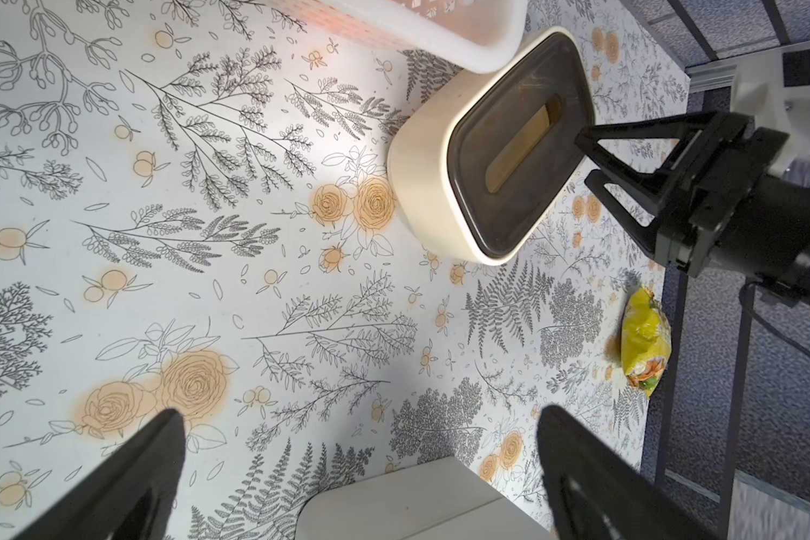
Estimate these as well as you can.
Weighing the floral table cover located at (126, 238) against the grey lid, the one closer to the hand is the floral table cover.
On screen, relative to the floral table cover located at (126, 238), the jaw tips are lower.
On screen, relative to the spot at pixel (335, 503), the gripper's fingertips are higher.
